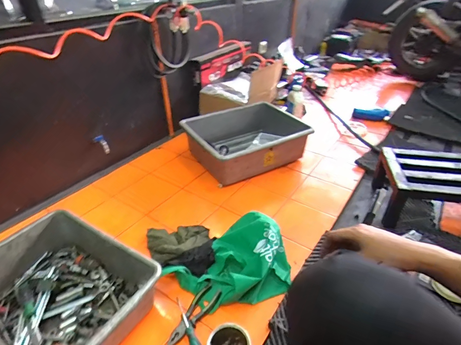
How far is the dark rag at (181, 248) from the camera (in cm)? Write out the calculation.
Edges: (147, 238), (215, 238)
Actual span ≈ 22.8 cm
Span in the image = 215 - 147 = 68 px
Focal length ≈ 300 px
Depth = focal length · actual span / span in the image = 300 · 22.8 / 68 = 100.6 cm
